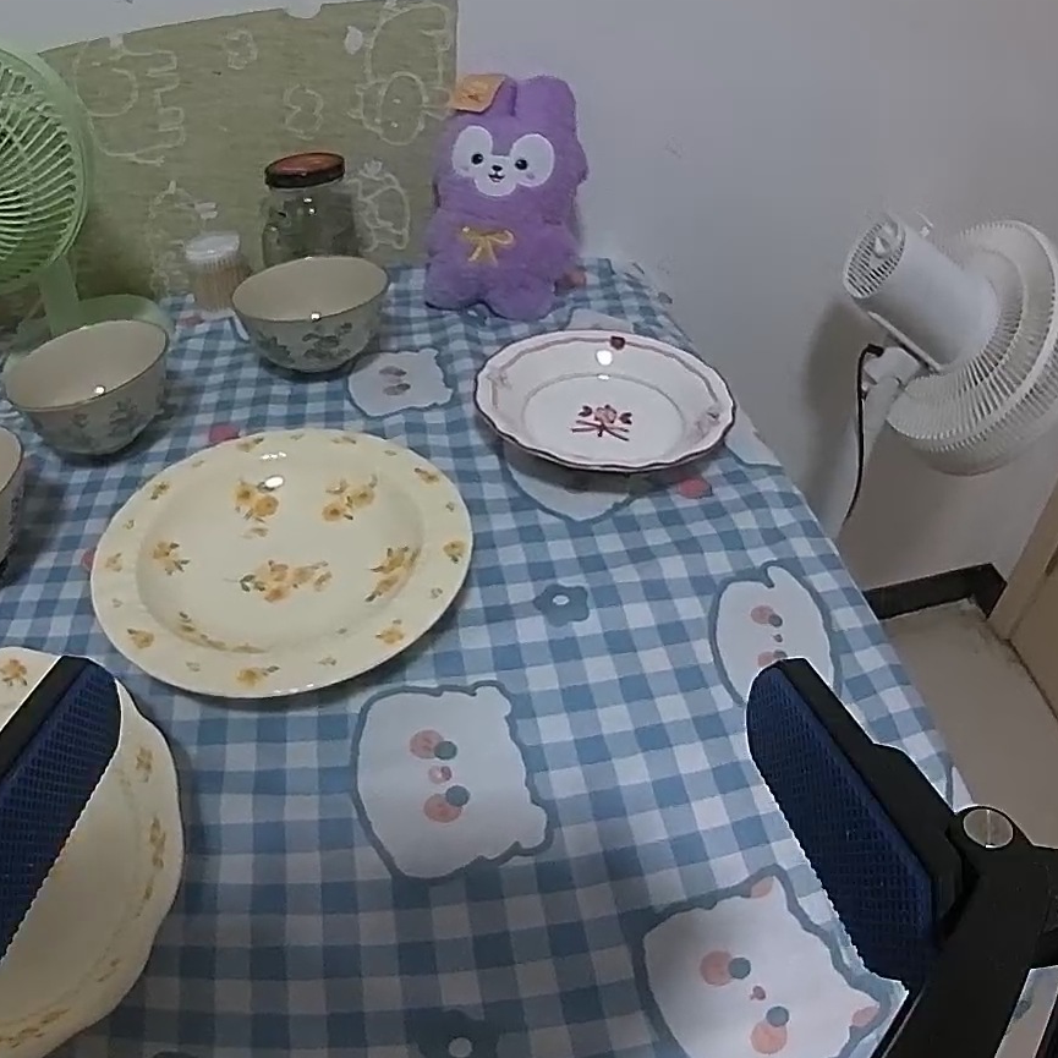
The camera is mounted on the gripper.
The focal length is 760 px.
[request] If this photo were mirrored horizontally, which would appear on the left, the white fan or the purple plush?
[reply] the white fan
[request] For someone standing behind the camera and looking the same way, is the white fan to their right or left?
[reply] right
